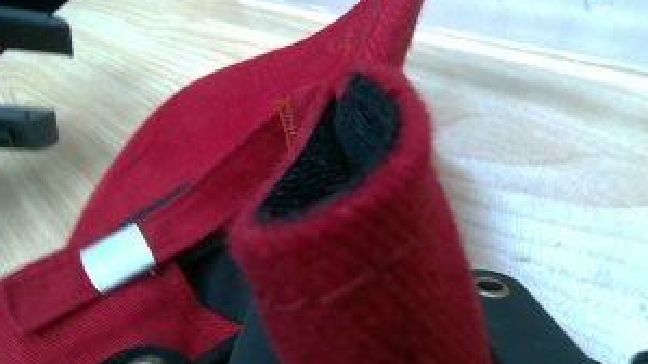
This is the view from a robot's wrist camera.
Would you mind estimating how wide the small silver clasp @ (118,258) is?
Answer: About 2.7 cm
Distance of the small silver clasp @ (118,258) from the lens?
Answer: About 20.5 cm
